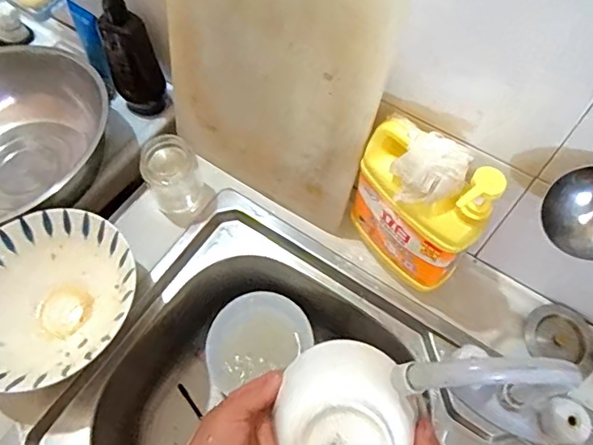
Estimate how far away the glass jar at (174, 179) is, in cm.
66.9
